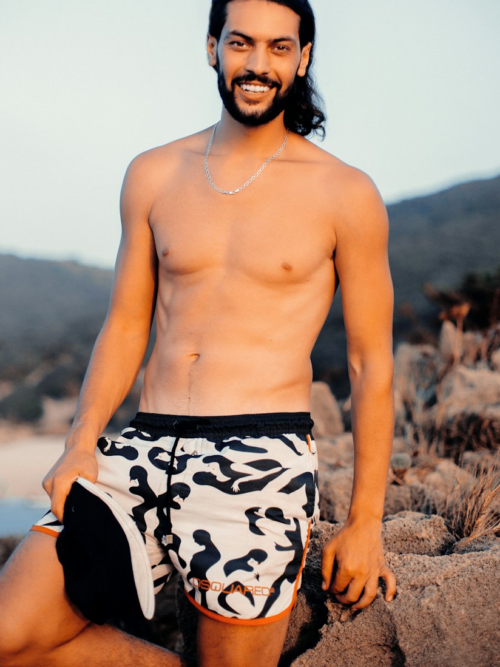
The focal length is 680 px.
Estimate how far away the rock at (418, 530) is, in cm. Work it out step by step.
Edge pixels: (382, 534), (454, 537)
Physical size ≈ 26.1 cm
Size in the image = √((454 − 382)² + (537 − 534)²) = 72 px
Distance from the camera = focal length × physical size ÷ size in the image = 680 × 26.1 ÷ 72 = 246.5 cm
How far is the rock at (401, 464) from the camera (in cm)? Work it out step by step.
Edge pixels: (401, 452), (401, 480)
Physical size ≈ 14.6 cm
Size in the image = 480 − 452 = 28 px
Distance from the camera = focal length × physical size ÷ size in the image = 680 × 14.6 ÷ 28 = 354.6 cm
